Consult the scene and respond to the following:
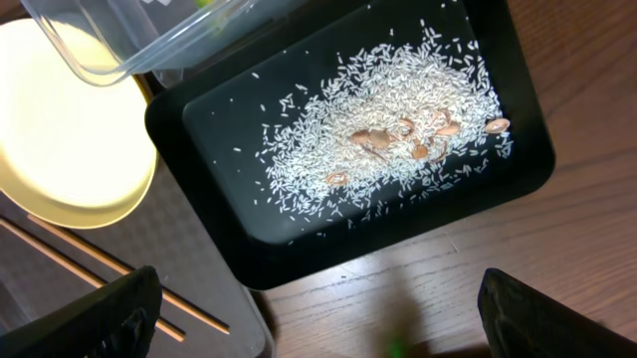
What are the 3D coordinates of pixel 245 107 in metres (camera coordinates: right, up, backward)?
(-0.061, 0.060, -0.279)

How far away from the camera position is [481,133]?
0.263 m

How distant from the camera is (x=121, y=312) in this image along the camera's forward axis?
78 mm

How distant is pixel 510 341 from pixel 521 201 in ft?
0.778

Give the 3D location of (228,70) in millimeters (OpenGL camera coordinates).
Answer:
(-72, 89, -267)

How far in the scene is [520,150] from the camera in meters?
0.260

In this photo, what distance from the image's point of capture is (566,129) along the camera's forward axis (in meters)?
0.258

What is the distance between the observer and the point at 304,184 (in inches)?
11.53

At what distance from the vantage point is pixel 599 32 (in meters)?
0.236

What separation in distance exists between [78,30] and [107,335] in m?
0.195

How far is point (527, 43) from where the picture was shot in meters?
0.244

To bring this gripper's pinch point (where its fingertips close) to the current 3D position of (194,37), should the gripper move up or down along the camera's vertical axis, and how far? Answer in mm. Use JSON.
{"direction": "up", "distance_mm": 118}

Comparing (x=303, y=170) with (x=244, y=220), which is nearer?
(x=303, y=170)

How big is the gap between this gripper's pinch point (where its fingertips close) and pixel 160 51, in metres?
0.161

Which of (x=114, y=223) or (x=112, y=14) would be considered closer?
(x=112, y=14)

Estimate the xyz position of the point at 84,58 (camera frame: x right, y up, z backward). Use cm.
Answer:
(-13.9, 7.2, -19.2)

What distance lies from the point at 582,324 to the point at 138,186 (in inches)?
12.89

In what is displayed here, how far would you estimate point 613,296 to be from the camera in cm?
29.5

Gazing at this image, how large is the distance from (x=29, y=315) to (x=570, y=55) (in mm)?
603

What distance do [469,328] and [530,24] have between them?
28.0 cm

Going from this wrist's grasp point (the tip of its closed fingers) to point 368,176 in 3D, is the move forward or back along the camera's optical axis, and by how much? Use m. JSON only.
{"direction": "forward", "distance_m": 0.189}

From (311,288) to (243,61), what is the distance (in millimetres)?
226

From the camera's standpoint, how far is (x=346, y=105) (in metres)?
0.268

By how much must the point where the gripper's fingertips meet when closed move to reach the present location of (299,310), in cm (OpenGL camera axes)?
(-1.7, -10.5, -24.4)

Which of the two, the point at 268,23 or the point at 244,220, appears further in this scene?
the point at 244,220
